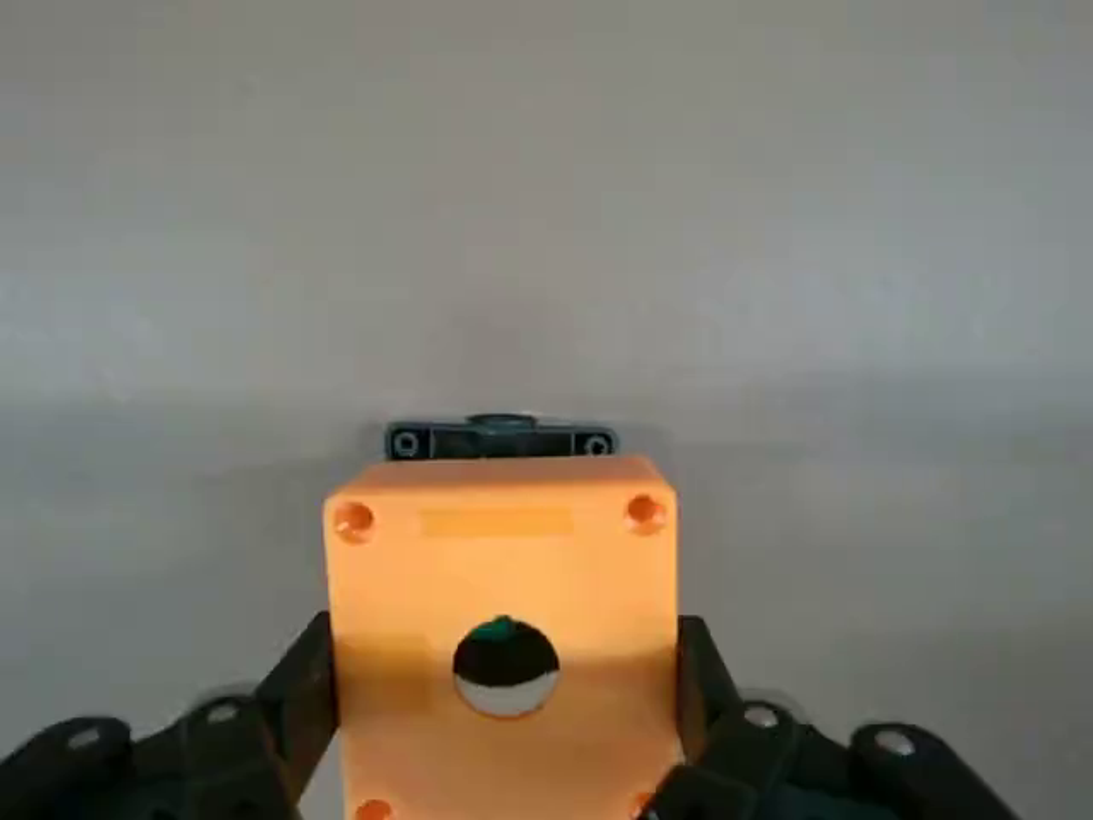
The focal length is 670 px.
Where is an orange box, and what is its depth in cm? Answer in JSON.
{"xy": [559, 545], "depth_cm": 13.2}
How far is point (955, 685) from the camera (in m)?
0.243
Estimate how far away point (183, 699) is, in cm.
22.2
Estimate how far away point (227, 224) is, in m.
0.214
